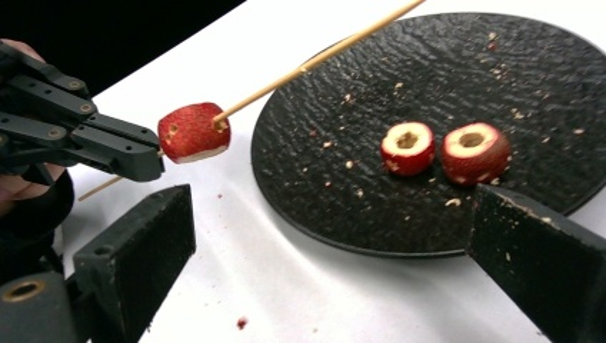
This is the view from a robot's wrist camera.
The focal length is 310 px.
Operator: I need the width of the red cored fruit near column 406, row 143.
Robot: 27 millimeters wide.
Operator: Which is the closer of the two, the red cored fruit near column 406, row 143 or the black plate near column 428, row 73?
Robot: Going with the red cored fruit.
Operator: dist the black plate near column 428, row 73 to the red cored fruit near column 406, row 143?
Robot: 78 millimeters or so.
